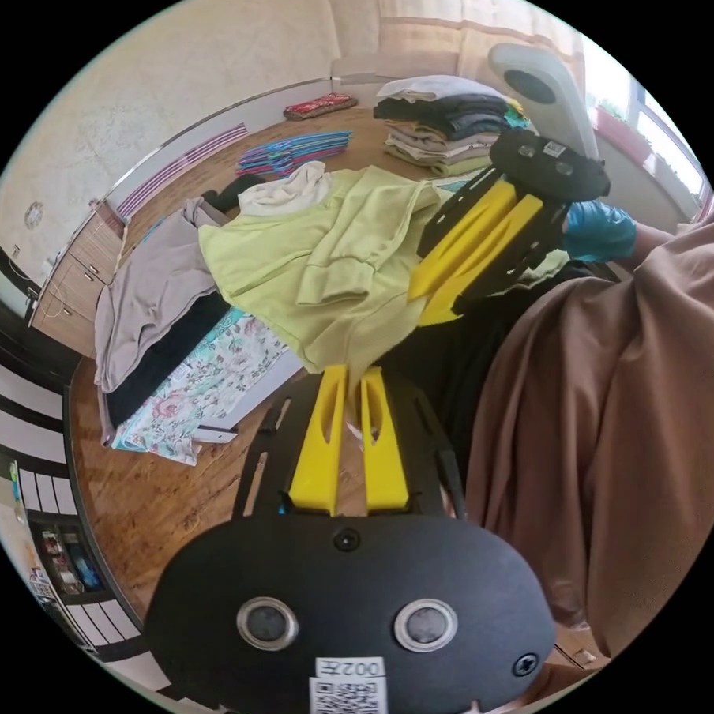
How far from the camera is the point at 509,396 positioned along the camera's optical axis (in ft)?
0.61

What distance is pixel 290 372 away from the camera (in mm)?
868

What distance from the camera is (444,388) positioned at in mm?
221

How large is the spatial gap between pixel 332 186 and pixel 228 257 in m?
0.38

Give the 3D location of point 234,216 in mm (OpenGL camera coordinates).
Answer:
(-403, 470, -591)

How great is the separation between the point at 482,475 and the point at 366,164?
939 mm

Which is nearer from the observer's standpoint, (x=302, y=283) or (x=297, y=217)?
(x=302, y=283)

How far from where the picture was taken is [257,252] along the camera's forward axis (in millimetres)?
428

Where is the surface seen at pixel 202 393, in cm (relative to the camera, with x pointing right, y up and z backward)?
(-43.3, -10.0, -53.2)

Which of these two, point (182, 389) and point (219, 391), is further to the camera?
point (219, 391)

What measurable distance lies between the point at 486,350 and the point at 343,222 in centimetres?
40.5

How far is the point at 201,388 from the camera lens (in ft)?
1.69

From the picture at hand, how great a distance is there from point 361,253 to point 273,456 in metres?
0.32

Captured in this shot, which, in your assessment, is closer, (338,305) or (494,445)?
(494,445)

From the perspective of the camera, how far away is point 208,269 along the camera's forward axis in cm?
42.4

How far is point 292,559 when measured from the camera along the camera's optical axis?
39mm

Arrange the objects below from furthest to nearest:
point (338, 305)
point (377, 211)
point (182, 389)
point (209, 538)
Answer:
point (182, 389) → point (377, 211) → point (338, 305) → point (209, 538)

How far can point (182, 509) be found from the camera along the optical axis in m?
0.81

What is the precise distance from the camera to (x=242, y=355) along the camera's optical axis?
1.817 feet

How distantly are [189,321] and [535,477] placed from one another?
2.056 ft

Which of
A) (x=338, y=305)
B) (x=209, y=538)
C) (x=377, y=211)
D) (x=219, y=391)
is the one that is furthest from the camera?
(x=219, y=391)

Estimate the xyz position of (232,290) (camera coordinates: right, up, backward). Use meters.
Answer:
(-0.238, 0.129, -0.379)
